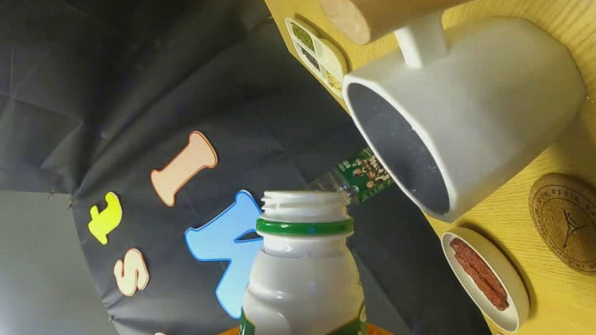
How far is the white cup at (463, 117) from me, looking through this camera in cm? Round it. -> 7
what's the real distance the white cup at (463, 117) to the white bottle at (304, 324)
Measure in cm. Round it. -> 9
From where the camera sits, does the white bottle at (304, 324) lie nearer than pixel (382, 223)? (yes/no) -> yes
how far past pixel (354, 241) is pixel (252, 156), depth-wise
Measure in cm. Round it. -> 18
What's the camera depth reading for pixel (452, 50) in cm? Round it. -> 8
Give the 3D distance separating pixel (452, 50) and pixel (325, 45). Measure in cm. Round it. -> 32
